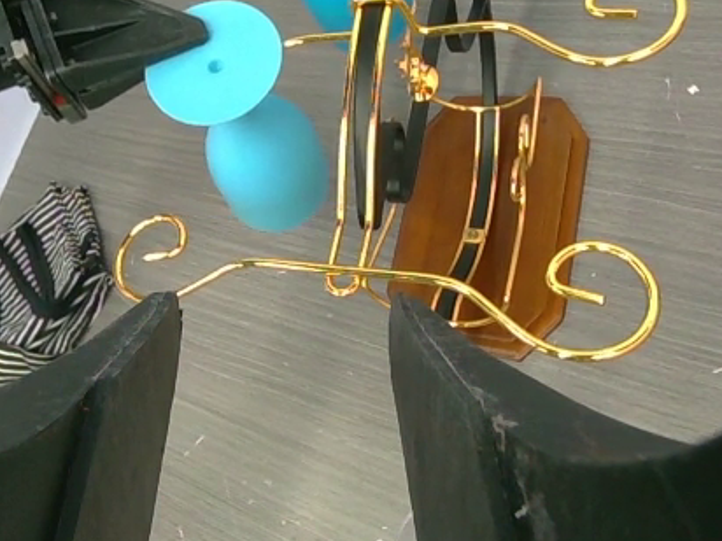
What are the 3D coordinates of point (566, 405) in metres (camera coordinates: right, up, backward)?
(0.026, -0.017, -0.090)

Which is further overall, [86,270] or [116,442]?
[86,270]

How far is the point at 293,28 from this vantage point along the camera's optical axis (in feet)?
2.29

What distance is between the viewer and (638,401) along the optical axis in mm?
502

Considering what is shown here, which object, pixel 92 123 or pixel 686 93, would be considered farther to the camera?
pixel 92 123

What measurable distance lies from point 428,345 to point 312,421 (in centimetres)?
48.8

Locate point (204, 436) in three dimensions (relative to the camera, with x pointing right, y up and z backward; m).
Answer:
(-0.141, -0.149, -0.616)

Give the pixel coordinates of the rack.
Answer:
(442, 56)

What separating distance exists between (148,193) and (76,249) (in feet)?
0.32

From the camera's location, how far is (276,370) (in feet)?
1.99

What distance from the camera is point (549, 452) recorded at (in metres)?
0.06

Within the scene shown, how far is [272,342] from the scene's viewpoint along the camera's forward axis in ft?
2.02

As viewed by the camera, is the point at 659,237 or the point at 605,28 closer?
the point at 659,237

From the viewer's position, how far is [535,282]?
20.91 inches

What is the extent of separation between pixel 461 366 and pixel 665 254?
465 mm

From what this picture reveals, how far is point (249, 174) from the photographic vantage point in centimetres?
42.2

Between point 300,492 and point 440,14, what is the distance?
0.39m

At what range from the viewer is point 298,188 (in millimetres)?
442
